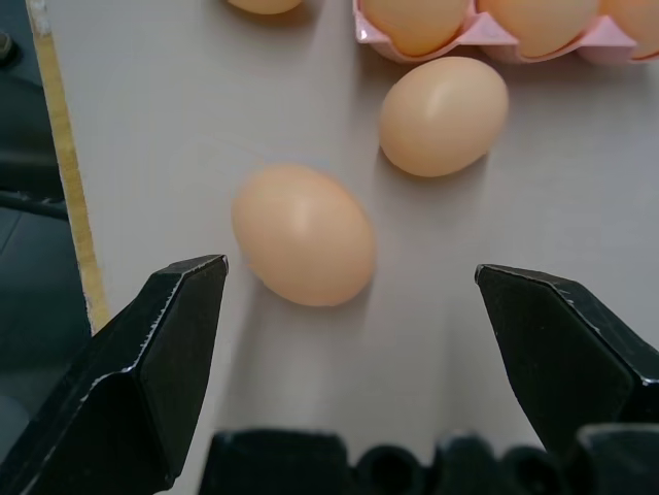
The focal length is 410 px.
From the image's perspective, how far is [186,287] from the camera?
7.4cm

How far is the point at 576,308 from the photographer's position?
0.068 m

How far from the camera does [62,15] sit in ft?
0.557

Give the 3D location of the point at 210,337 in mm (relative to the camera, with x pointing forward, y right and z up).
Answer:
(89, -25, -20)

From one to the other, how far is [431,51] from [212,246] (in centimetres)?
10.8

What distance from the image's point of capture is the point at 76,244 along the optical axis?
0.478 ft

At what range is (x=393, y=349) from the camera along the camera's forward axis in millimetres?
140

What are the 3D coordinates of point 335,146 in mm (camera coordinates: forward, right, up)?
(159, 4, 39)

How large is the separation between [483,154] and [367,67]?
6.2 cm

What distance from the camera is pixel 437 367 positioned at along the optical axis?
5.44 inches

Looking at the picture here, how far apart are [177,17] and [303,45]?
55 millimetres

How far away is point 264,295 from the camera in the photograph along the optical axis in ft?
0.470

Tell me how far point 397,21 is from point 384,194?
0.196 feet

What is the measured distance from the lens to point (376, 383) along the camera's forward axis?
137mm

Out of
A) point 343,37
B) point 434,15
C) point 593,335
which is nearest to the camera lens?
point 593,335

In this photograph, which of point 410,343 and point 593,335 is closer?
point 593,335

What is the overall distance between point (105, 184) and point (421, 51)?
0.421ft

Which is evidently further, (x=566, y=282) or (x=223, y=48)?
(x=223, y=48)

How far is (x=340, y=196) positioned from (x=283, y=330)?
0.166 feet

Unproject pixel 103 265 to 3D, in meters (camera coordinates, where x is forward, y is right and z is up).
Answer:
(0.145, -0.080, -0.007)

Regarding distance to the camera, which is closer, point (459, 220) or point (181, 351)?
point (181, 351)

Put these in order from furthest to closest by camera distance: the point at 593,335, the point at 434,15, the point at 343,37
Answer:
the point at 343,37 > the point at 434,15 > the point at 593,335

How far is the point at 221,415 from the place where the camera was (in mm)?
133
